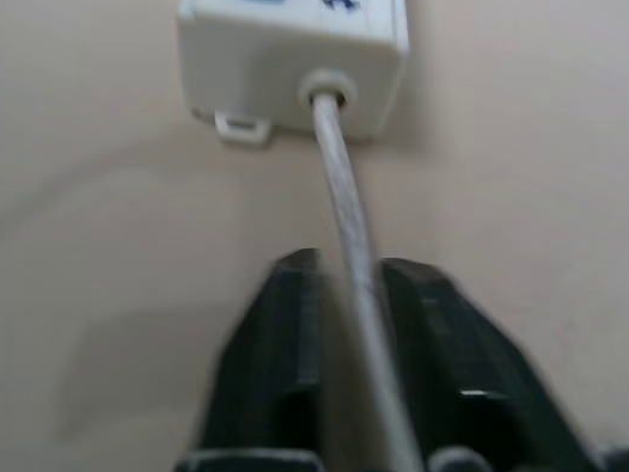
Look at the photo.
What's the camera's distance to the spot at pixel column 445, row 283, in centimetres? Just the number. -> 8.1
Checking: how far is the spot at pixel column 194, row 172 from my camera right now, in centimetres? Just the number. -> 13.0
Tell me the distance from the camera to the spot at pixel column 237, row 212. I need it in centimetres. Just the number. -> 12.5
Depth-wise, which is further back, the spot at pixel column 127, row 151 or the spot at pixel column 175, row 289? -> spot at pixel column 127, row 151
